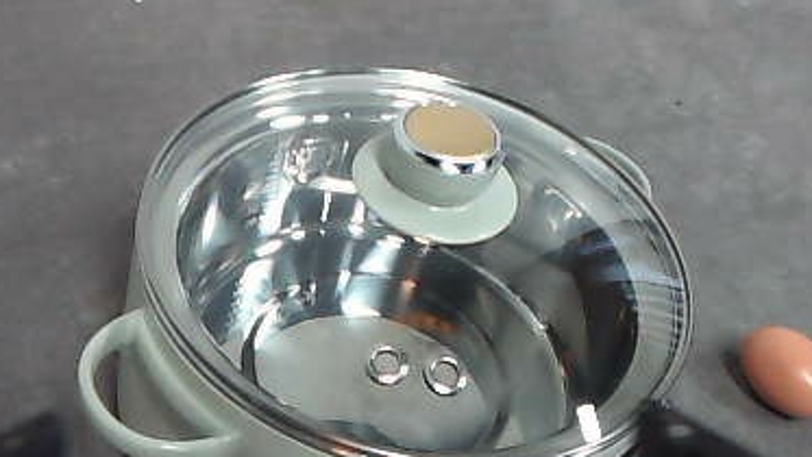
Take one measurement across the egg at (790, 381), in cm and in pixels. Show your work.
Physical size ≈ 4.9 cm
Edge pixels: (790, 329), (790, 414)
Size in pixels = 414 - 329 = 85 px
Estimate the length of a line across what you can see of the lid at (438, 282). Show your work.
Physical size ≈ 23.4 cm
Edge pixels: (147, 181), (677, 366)
Size in pixels = √((677 - 147)² + (366 - 181)²) = 561 px
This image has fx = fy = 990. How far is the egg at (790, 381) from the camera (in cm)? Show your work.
Distance from the camera = focal length · physical size / size in pixels = 990 · 4.9 / 85 = 57.1 cm
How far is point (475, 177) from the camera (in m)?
0.380
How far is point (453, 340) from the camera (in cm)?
53.9
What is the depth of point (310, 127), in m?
0.492
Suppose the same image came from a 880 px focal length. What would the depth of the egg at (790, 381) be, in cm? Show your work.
Distance from the camera = focal length · physical size / size in pixels = 880 · 4.9 / 85 = 50.7 cm
